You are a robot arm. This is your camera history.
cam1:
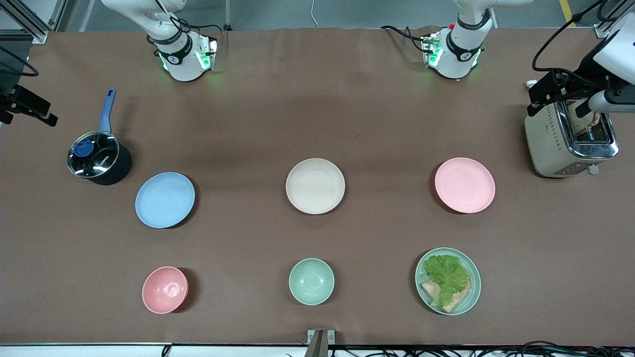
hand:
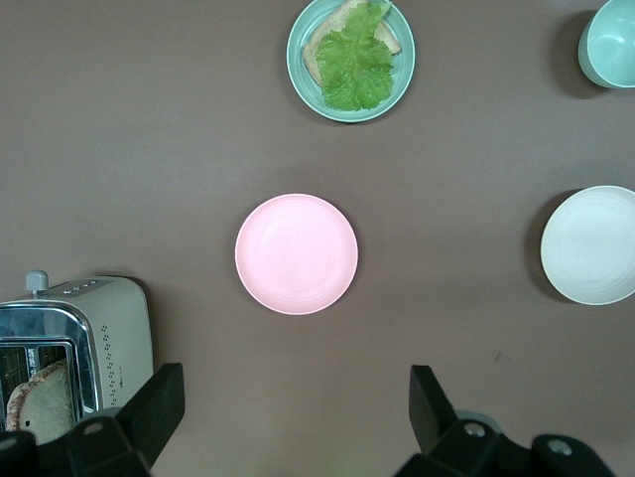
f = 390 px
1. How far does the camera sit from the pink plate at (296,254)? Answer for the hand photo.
25.5 inches
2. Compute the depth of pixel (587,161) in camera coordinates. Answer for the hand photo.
24.9 inches
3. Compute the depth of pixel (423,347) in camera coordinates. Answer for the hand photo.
26.4 inches
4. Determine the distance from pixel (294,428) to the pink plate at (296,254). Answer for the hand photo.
12.5 inches
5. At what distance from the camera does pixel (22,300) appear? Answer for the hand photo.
19.3 inches
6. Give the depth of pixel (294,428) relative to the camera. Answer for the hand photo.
27.1 inches
